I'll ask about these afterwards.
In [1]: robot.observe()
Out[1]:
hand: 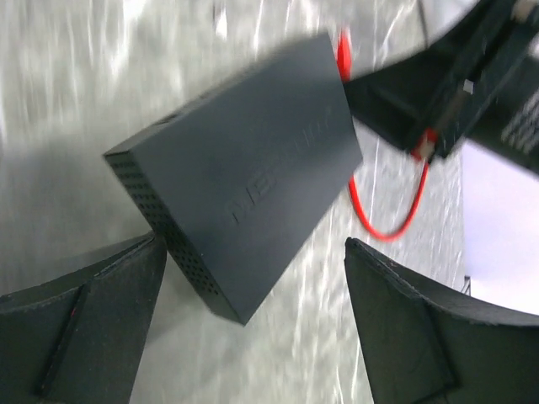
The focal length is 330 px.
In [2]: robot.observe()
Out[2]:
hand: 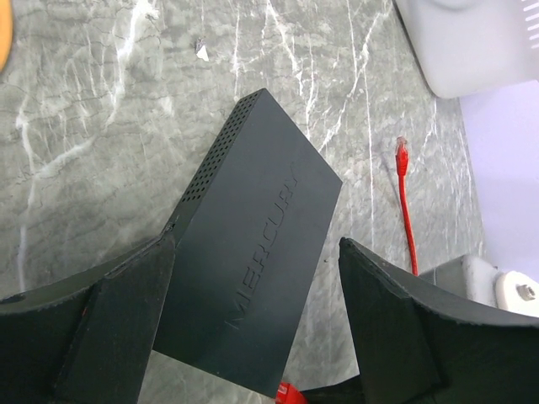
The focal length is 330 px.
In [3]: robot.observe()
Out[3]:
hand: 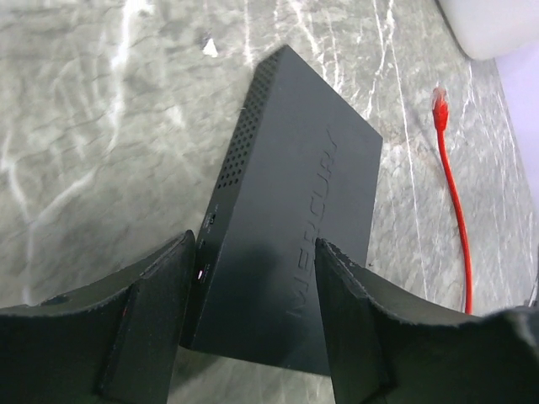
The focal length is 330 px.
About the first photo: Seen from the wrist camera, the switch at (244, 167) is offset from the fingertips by 6 mm to the left.
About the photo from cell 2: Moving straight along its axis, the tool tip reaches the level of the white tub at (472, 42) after 347 mm.
